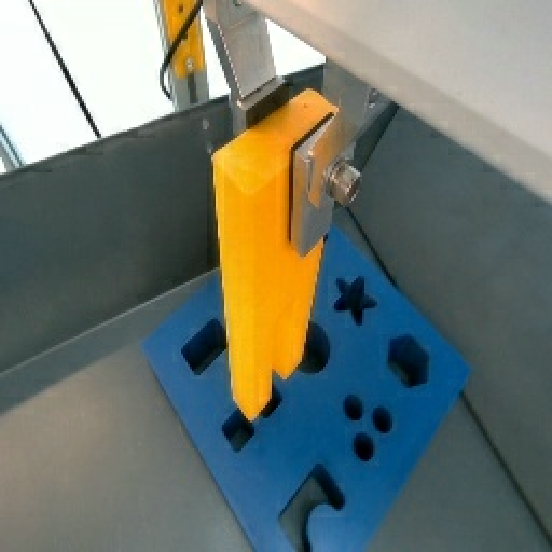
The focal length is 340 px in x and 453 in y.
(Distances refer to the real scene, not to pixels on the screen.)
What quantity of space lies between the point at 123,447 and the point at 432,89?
0.35 metres

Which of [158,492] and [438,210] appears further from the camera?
[438,210]

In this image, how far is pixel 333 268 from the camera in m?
0.37

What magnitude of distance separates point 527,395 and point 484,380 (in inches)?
1.42

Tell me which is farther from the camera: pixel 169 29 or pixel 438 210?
pixel 438 210

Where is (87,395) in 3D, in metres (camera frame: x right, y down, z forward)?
(-0.192, 0.095, 0.352)

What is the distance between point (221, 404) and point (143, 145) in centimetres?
19.8

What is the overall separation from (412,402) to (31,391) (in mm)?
386

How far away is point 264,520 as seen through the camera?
0.26m

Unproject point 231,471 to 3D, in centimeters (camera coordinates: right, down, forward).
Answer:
(-3.2, 12.2, 27.8)

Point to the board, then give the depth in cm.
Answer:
(410,443), 29.2 cm

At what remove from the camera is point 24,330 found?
35.1 centimetres

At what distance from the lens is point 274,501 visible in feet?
0.89

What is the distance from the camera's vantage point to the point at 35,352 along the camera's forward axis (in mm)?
367

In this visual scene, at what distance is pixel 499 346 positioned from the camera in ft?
1.11

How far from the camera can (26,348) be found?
1.183ft

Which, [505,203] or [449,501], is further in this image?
[505,203]

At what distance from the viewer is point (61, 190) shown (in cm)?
30.7
